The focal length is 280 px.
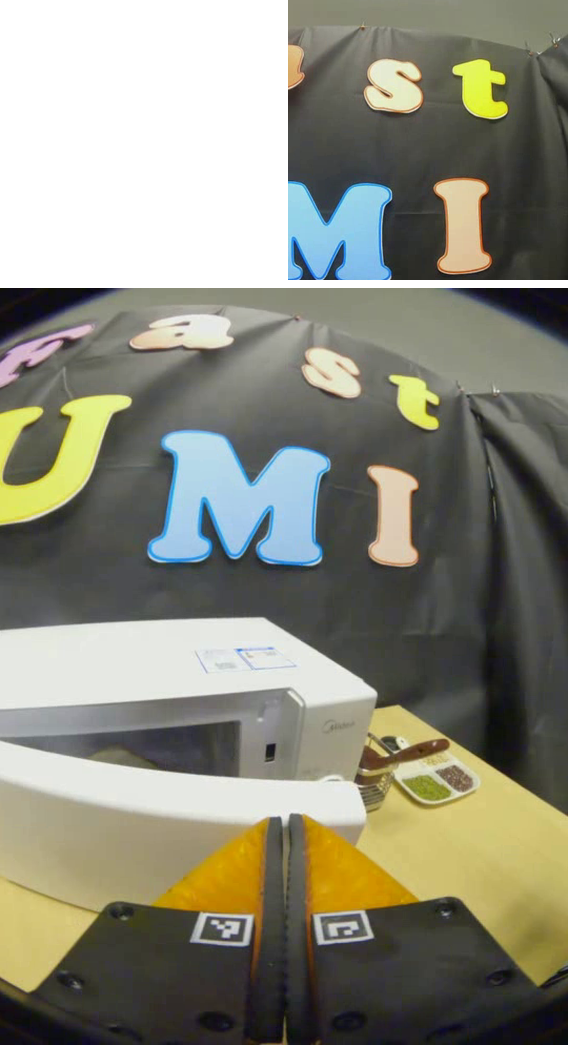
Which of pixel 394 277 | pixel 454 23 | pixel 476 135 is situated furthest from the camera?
pixel 454 23

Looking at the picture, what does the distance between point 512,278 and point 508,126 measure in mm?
540

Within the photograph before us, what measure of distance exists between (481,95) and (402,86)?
0.266 metres

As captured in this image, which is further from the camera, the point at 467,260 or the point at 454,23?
the point at 454,23

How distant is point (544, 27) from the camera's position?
197.3 centimetres

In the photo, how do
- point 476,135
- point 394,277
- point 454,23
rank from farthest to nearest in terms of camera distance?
1. point 454,23
2. point 476,135
3. point 394,277

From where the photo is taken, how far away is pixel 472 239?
0.678 m

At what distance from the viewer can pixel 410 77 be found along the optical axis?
0.858m

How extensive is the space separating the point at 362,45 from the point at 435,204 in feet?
2.132

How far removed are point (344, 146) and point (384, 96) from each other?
0.217 metres

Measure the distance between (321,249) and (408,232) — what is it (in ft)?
0.735

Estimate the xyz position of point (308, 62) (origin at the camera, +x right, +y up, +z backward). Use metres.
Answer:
(-0.361, 0.296, -0.775)

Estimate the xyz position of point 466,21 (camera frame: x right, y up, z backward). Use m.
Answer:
(0.321, 1.087, -1.966)

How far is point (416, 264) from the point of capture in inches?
23.87

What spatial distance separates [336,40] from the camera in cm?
85.4

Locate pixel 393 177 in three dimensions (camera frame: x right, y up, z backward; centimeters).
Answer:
(-9.0, -10.9, -69.2)

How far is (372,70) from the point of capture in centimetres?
83.1

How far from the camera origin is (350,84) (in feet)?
2.572

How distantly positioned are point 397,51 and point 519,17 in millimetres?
1525

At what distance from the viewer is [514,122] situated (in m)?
0.890

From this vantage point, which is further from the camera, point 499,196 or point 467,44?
point 467,44

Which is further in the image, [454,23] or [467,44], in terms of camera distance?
[454,23]

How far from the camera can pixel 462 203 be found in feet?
2.345
